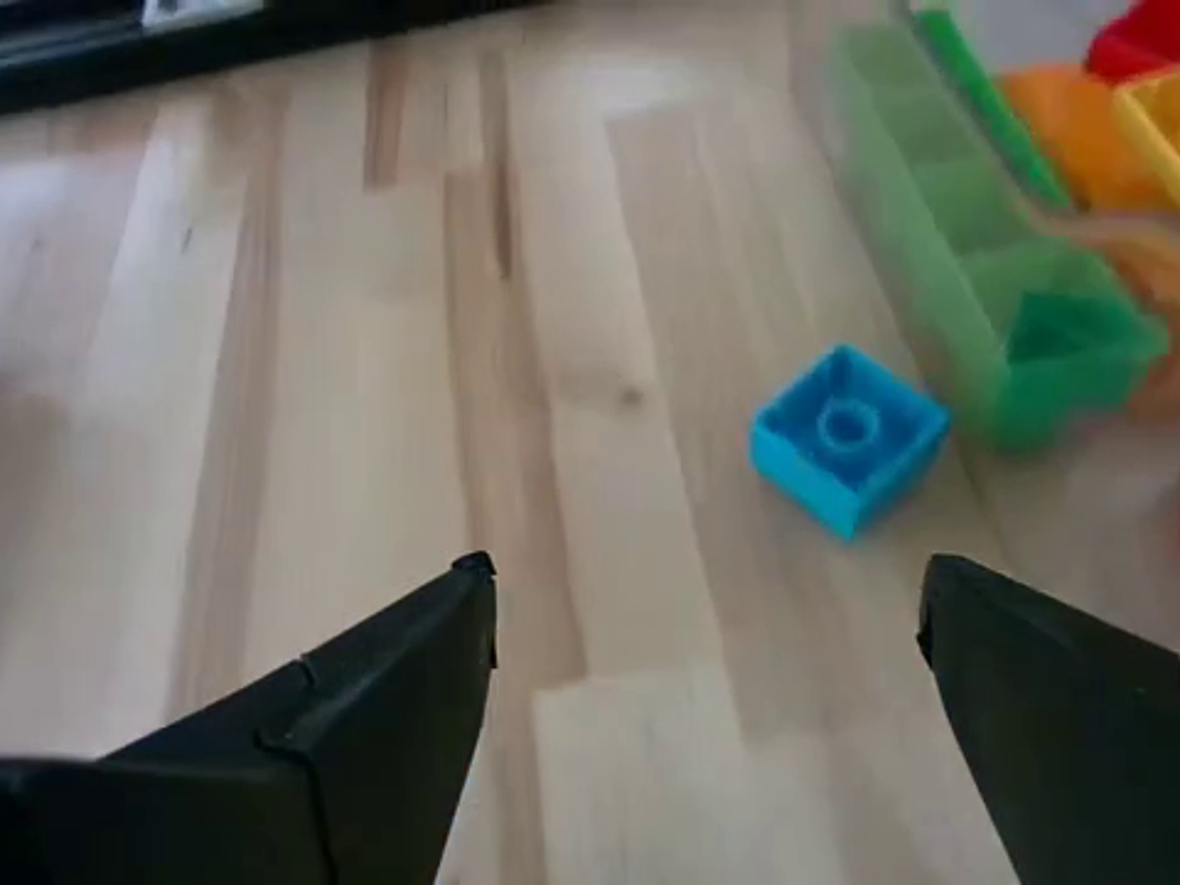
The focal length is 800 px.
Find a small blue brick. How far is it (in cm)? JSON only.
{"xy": [851, 428], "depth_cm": 18.1}
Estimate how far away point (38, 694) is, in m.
0.191
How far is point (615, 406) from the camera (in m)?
0.215
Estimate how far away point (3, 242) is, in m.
0.284
